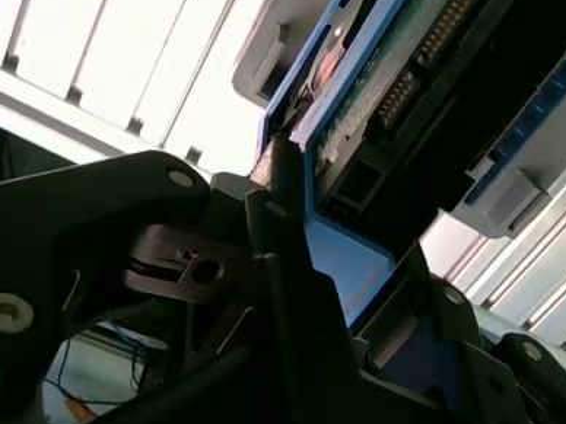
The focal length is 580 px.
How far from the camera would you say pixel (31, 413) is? roughly 7.2cm
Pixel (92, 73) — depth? roughly 34.9cm
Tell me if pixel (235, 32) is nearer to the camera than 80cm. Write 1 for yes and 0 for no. 1
